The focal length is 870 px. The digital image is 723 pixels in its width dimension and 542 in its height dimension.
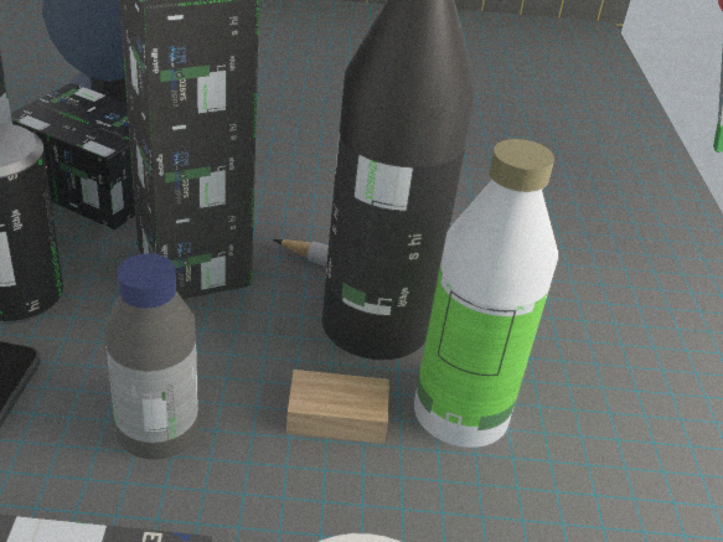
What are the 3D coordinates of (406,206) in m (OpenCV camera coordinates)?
(0.026, -0.038, 0.511)

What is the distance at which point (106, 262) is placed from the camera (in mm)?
639

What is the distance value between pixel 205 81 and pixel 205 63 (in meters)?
0.011

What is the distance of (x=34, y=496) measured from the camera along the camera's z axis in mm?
470

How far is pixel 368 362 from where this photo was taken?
1.913 feet

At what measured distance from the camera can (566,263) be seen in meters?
0.695

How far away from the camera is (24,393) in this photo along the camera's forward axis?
0.529 meters

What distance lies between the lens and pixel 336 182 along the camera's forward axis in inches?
21.02

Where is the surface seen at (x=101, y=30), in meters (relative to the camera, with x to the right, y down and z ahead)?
(-0.213, -0.197, 0.698)

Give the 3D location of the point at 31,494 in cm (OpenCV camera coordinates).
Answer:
(-18.3, 12.4, 47.1)

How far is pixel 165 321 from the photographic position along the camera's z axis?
1.474ft

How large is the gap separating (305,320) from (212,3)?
0.227 m

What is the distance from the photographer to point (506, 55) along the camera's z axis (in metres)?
1.007

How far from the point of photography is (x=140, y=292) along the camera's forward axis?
1.427 feet
